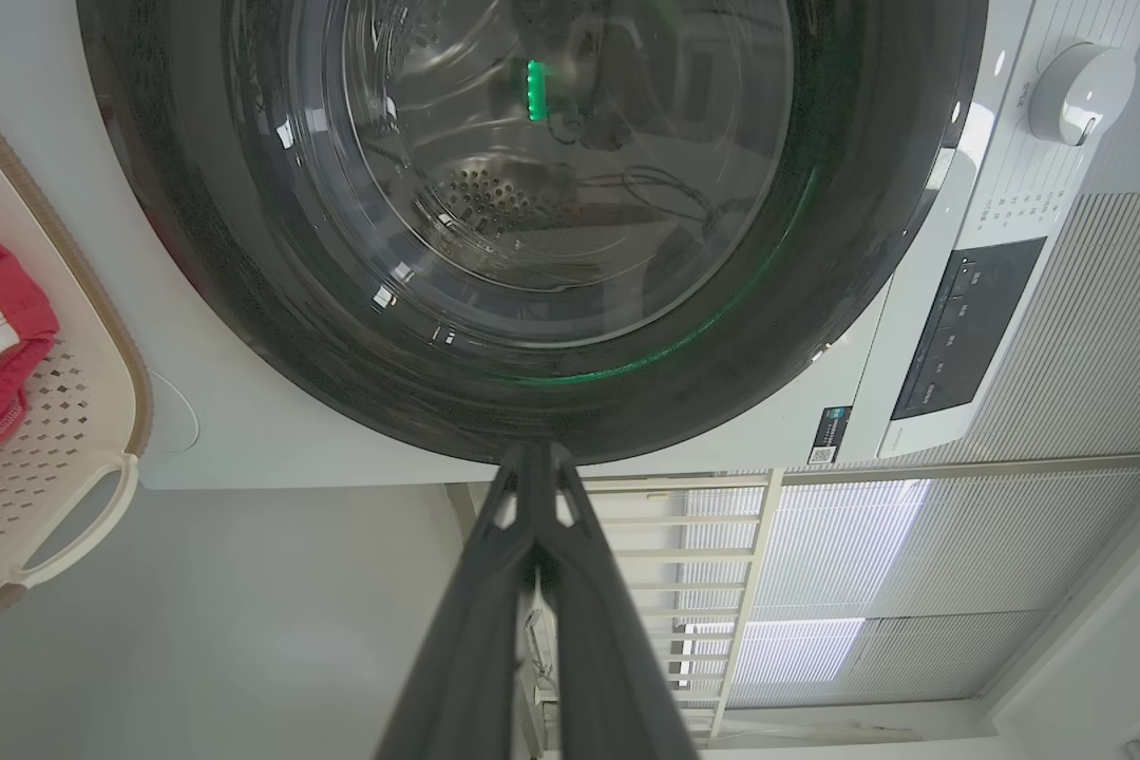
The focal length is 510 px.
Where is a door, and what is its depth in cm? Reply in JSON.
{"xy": [531, 348], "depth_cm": 37.8}
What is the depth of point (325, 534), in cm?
90.1
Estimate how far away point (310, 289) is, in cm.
33.6
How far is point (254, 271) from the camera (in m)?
0.32
